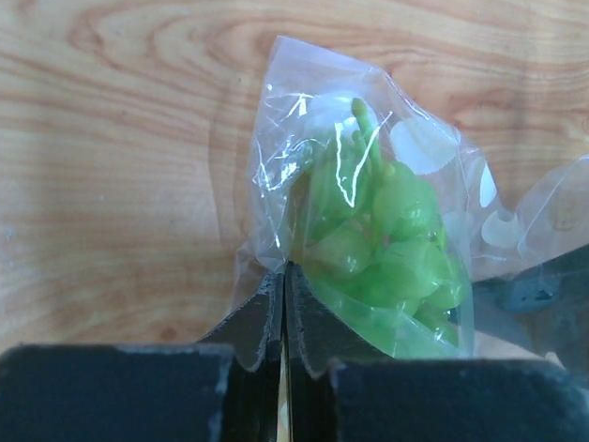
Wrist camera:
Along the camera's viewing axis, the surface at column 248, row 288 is 14.7 cm out.
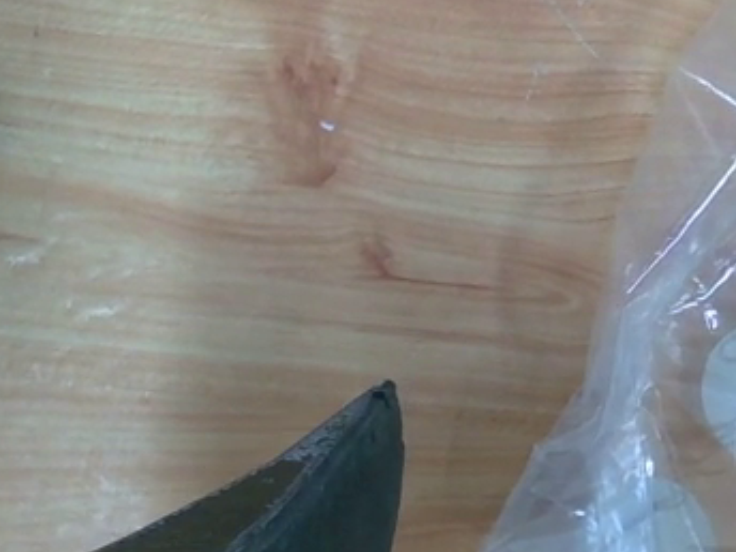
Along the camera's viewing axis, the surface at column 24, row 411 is 16.8 cm out.
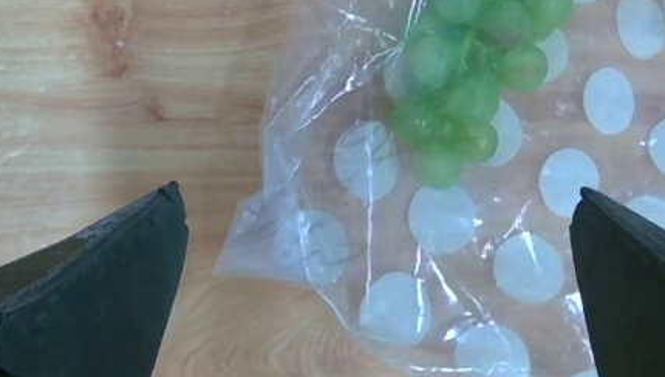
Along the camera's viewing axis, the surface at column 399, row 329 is 25.9 cm out.
